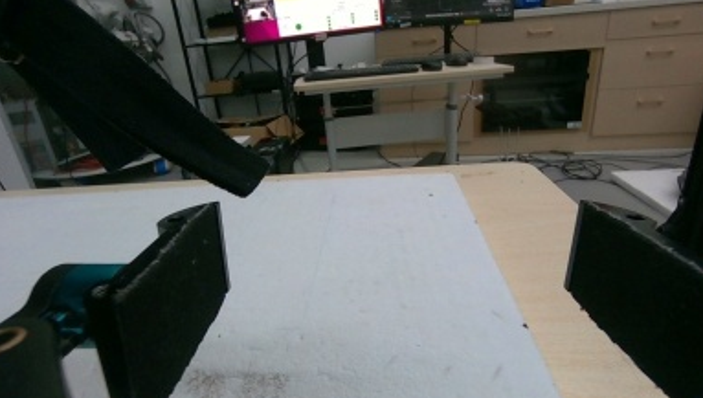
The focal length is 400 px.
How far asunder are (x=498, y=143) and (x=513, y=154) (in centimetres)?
12.0

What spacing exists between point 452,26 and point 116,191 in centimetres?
173.2

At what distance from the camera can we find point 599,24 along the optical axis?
232.3 cm

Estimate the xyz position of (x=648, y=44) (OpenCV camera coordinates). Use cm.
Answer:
(174.3, -90.4, 232.2)

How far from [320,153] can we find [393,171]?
8.333 ft

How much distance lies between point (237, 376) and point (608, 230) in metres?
0.18

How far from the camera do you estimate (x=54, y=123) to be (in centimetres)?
258.1

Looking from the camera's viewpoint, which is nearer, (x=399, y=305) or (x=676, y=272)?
(x=676, y=272)

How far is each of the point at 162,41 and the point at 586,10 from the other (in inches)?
119.29

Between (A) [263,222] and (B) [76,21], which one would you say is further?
(A) [263,222]

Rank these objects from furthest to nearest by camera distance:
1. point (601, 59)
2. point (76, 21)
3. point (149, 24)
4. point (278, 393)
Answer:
point (149, 24) > point (601, 59) > point (278, 393) > point (76, 21)

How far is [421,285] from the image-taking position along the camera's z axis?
0.837 feet

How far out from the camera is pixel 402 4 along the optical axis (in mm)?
1757

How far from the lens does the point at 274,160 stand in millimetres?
1840

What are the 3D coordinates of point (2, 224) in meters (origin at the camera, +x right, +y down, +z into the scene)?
(-0.363, 0.027, 0.414)

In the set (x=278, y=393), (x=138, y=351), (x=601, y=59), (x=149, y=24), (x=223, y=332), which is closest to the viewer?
(x=138, y=351)

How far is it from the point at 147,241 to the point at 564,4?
105.88 inches

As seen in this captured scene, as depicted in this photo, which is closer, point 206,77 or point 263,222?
point 263,222

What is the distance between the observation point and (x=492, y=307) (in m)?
0.23

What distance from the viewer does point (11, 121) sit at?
7.778 ft

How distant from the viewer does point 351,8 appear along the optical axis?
1681 mm

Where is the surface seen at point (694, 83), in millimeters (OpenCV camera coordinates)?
(2047, -690, 2359)

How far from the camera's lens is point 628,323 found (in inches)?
3.12
